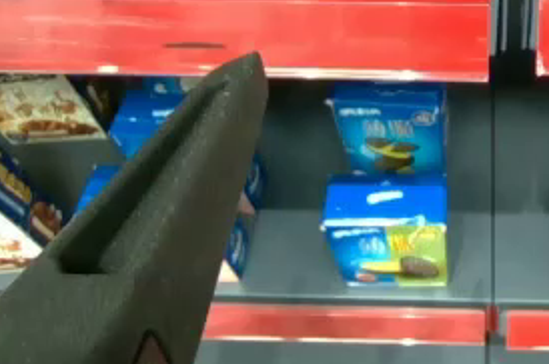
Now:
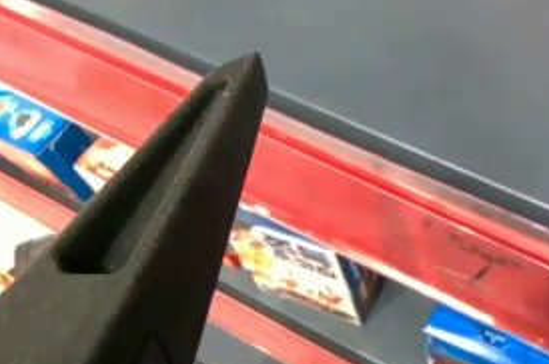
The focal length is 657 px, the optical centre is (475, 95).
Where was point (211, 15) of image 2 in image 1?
out of view
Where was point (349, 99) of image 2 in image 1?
out of view
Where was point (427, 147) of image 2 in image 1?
out of view
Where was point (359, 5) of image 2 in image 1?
out of view
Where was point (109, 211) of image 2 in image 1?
on the gripper
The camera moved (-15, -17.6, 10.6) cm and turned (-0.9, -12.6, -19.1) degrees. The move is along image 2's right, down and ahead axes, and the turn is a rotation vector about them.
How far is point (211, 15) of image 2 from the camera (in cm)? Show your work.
Match in image 1: out of view, so can't triangulate
Estimated depth ≈ 22.5 cm
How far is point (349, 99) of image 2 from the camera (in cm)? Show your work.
Match in image 1: out of view, so can't triangulate
Estimated depth ≈ 20.6 cm
